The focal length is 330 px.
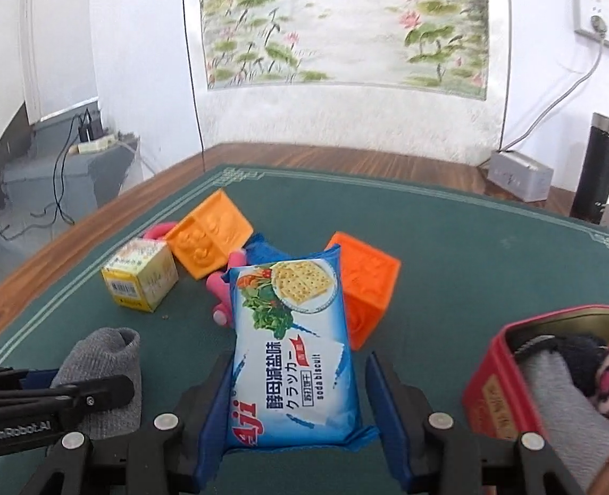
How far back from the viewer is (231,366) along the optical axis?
10.1 centimetres

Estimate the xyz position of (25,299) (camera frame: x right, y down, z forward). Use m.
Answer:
(-0.340, 0.054, 0.285)

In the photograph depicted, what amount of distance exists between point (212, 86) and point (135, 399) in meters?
0.76

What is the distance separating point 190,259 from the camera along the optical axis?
0.30 meters

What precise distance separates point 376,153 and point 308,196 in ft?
0.90

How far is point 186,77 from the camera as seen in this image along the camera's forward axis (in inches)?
29.13

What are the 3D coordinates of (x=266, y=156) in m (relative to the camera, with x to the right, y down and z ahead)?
(-0.077, -0.190, 0.656)

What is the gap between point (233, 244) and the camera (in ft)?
0.96

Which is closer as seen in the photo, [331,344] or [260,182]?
[331,344]

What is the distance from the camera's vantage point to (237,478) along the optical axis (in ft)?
0.48

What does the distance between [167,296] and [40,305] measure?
6.57 inches

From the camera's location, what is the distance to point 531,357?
14.0 centimetres

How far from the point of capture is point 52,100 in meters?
1.09

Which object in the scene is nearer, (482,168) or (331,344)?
(331,344)

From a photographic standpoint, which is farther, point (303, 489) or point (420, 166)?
point (420, 166)

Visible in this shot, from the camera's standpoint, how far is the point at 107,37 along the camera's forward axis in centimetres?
75.9

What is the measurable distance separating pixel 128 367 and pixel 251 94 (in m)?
0.70

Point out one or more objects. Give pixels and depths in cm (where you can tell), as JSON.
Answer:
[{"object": "green mat", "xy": [468, 252], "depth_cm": 32.9}, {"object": "blue biscuit pack", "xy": [293, 353], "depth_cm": 10.1}, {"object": "grey sock", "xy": [107, 353], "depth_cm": 17.0}, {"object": "red tin", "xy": [495, 391], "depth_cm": 14.3}, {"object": "yellow box", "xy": [141, 279], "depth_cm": 24.7}, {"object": "pink foam roller", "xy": [221, 284]}]
